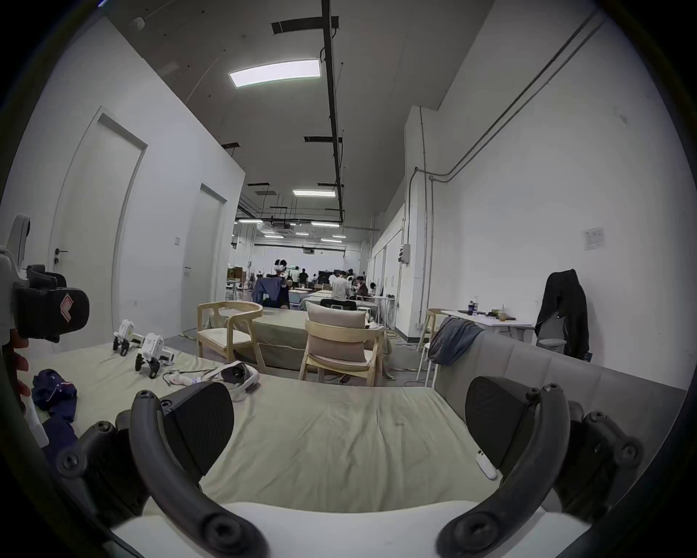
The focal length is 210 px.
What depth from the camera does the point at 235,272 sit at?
6274mm

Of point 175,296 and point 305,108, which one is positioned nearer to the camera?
point 175,296

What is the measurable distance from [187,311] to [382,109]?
5994mm

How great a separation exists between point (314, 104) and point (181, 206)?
4.035 metres

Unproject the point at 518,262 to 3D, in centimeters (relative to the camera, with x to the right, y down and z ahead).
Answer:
(184.9, -18.8, 175.4)

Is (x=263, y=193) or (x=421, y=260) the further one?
(x=263, y=193)

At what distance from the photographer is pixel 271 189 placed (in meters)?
8.596

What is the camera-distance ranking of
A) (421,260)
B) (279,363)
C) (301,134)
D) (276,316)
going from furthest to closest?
(301,134)
(421,260)
(276,316)
(279,363)

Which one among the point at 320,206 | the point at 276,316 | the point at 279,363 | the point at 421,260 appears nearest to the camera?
the point at 279,363

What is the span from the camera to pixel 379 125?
182.97 inches

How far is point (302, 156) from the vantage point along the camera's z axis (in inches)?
248.51

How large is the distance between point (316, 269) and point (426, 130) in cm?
588.4

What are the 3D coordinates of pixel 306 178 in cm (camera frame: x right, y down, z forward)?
(-175.7, -425.0, 795.4)

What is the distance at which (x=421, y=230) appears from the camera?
3644 mm

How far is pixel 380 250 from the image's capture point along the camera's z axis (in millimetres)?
7459

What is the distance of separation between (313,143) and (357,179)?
2.624 meters

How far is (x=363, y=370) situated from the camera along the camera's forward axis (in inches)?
52.33

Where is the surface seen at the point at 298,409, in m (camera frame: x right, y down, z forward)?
(-0.194, 0.506, 0.692)

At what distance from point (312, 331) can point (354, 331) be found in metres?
0.281

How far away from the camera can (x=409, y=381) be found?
1.950 meters

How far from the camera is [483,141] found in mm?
2216

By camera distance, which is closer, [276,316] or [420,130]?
[276,316]

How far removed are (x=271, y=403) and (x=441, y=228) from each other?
383.5cm
